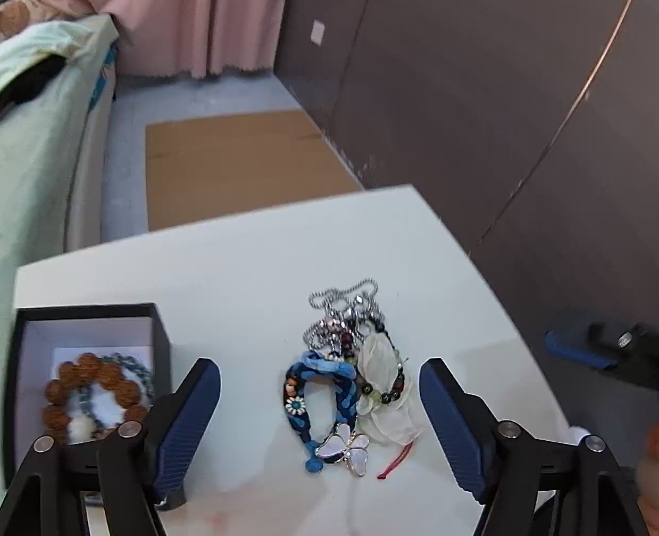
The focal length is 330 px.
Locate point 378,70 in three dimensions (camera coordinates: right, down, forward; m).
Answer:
(0.157, -0.608, 0.872)

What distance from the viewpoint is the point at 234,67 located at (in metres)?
1.485

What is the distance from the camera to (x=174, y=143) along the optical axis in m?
1.043

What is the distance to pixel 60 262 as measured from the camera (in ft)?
0.728

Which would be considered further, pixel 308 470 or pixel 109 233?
pixel 109 233

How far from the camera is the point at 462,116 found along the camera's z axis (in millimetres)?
670

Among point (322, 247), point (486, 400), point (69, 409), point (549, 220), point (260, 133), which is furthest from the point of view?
point (260, 133)

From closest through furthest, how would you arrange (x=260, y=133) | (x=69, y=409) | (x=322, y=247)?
1. (x=69, y=409)
2. (x=322, y=247)
3. (x=260, y=133)

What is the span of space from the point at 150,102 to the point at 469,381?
1571mm

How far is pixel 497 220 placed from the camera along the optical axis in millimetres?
660

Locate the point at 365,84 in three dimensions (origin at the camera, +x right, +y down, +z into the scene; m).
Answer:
(0.122, -0.598, 0.945)

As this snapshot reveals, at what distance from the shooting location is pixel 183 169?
971 millimetres

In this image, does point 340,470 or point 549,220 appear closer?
point 340,470

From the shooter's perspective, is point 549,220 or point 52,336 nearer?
point 52,336

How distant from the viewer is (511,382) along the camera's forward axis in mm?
256

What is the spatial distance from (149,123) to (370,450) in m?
1.375

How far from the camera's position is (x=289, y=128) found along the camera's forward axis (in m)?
1.236

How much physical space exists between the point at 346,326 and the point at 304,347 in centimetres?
3.7

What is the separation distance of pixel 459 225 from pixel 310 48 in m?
0.994

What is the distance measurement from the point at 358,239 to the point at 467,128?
54.5cm

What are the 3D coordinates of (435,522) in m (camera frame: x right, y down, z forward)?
(0.078, 0.182, 0.174)

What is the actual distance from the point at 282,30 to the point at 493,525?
1843 millimetres

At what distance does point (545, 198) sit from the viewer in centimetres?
53.8
